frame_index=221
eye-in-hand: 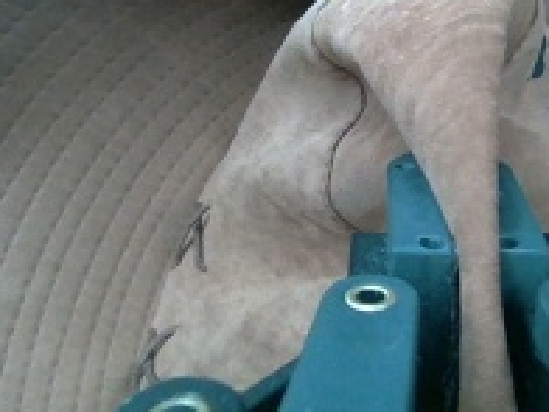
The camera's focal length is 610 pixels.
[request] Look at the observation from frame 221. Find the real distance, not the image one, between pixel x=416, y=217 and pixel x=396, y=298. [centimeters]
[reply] 2.2 cm
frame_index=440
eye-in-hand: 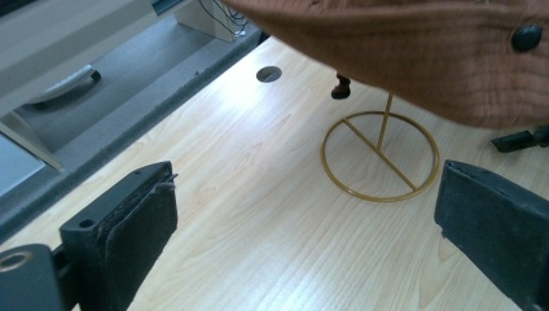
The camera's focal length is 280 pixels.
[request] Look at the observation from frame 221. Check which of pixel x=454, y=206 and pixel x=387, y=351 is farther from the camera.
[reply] pixel x=454, y=206
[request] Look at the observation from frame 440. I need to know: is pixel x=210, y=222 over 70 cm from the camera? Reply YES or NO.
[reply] NO
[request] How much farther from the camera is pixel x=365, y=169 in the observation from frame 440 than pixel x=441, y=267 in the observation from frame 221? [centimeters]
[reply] 30.5 cm
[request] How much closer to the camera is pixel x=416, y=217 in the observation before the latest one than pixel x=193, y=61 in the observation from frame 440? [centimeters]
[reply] 160.8 cm
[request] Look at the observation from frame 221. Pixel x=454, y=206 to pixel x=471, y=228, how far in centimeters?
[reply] 0.5 cm
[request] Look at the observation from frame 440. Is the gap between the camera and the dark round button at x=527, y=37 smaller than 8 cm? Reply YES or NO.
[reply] NO
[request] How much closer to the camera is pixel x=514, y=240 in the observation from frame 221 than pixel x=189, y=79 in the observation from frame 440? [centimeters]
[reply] 151.6 cm
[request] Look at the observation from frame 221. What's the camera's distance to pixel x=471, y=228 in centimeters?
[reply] 8.4 cm
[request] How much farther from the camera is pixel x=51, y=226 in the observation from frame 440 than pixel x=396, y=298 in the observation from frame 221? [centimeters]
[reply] 33.8 cm
